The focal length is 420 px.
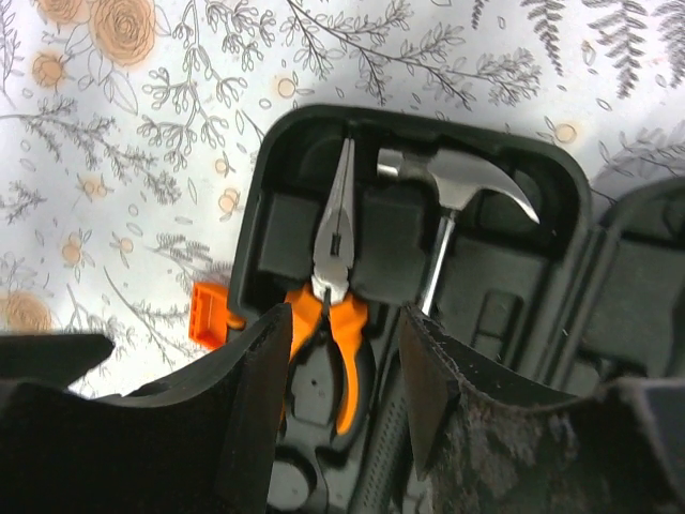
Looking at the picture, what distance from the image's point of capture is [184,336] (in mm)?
259

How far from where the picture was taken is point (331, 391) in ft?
0.738

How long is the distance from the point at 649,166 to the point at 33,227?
343mm

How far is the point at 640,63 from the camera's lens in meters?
0.177

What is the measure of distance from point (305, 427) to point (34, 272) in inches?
8.03

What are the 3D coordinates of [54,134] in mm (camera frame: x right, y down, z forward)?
(-172, -75, 244)

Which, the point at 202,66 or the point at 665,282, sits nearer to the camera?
the point at 665,282

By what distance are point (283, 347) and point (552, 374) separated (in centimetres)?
13.1

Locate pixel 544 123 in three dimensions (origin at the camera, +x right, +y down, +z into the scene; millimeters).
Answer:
(90, -63, 189)

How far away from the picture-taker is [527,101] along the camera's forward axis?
189 millimetres

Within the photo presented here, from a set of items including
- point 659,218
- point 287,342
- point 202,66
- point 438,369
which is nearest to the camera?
point 438,369

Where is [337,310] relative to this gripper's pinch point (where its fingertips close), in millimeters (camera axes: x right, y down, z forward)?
(-3, 4, 48)

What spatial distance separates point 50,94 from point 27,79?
0.055 feet

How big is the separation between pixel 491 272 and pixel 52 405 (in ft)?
0.570

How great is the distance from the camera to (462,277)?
187 mm

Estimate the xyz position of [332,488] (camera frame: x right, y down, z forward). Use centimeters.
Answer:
(-0.8, 12.9, 23.7)

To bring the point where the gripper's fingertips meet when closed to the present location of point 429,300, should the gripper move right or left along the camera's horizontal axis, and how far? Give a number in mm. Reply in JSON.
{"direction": "right", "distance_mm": 39}

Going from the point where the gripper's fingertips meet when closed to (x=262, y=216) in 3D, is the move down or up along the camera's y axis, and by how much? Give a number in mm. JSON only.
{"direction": "up", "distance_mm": 40}

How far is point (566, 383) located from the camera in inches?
7.55

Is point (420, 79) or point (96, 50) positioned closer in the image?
point (420, 79)

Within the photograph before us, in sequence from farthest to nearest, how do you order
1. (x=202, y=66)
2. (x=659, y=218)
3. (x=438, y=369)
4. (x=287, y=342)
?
(x=202, y=66)
(x=659, y=218)
(x=287, y=342)
(x=438, y=369)

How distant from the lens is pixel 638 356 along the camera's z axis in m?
0.190

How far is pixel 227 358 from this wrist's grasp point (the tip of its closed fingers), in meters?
0.061

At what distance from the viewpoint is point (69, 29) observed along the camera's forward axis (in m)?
0.226

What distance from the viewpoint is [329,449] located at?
0.773 feet

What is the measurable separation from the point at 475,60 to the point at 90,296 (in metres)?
0.262

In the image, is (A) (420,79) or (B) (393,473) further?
(B) (393,473)
